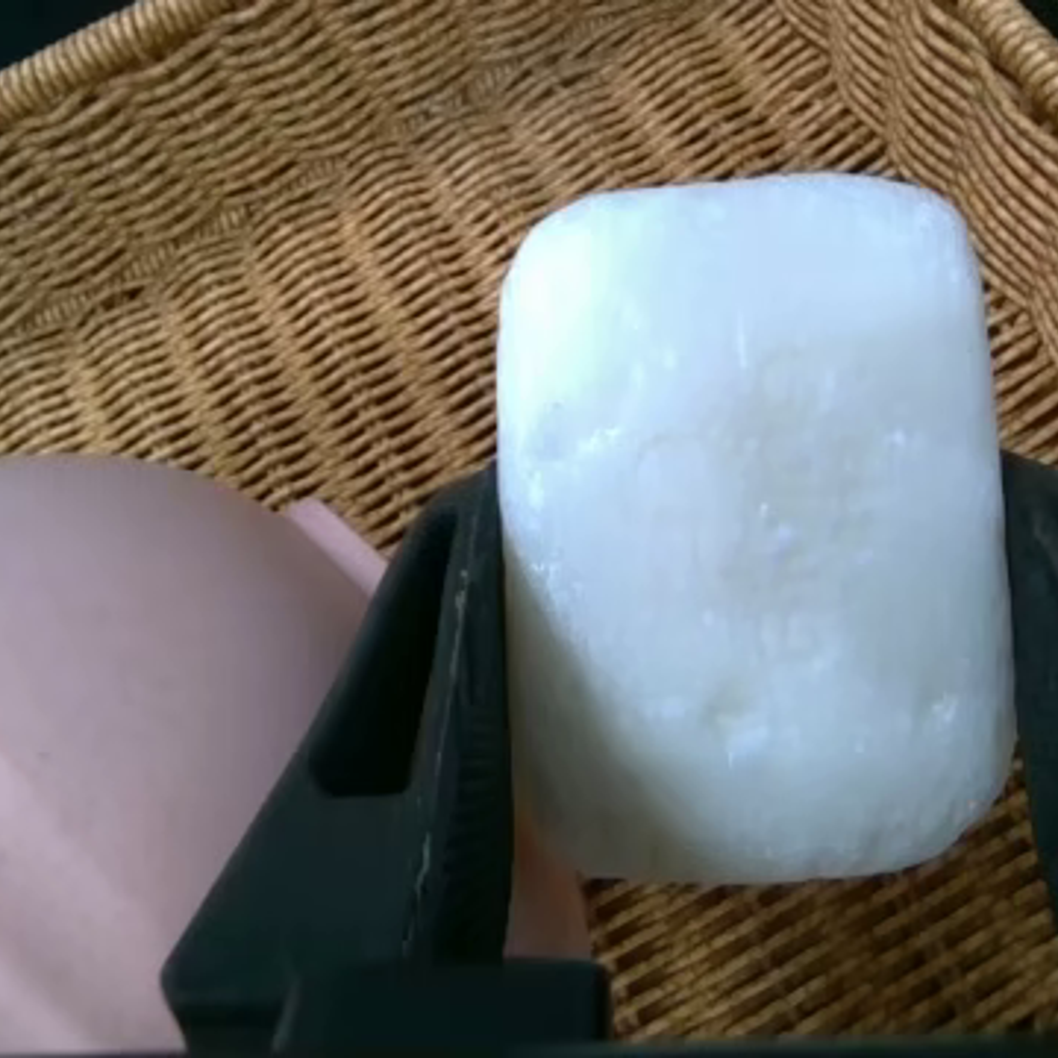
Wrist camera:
### Figure out the length of the white soap bar.
My estimate is 3.5 in.

### Teleop here, how wide is the white soap bar so I can set the jaws?
Just about 2.4 in.

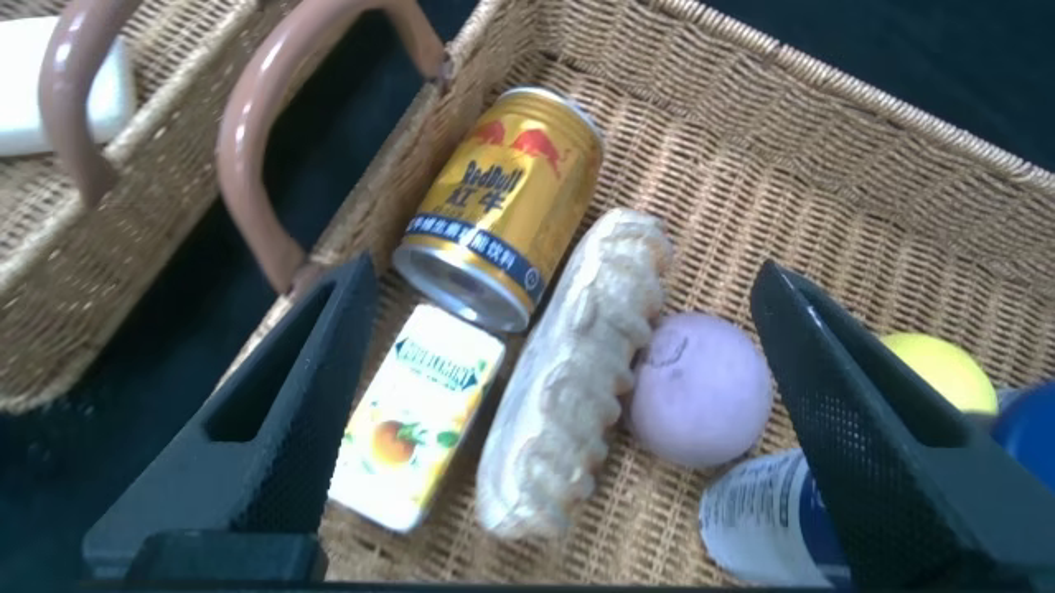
### Figure out the length of the roll.
My estimate is 5.2 in.

### Teleop here, how wide is the roll so I can set the jaws?
Just about 1.7 in.

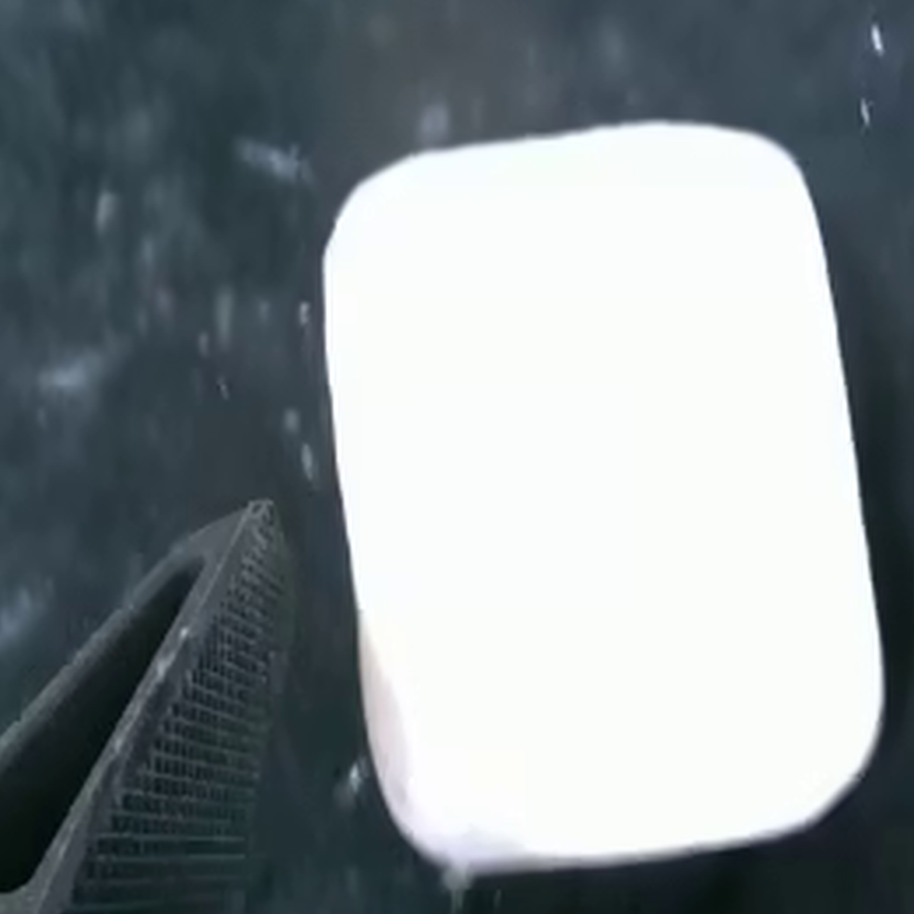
### Figure out the length of the white block.
My estimate is 3.5 in.

### Teleop here, how wide is the white block so I can set the jaws?
Just about 2.4 in.

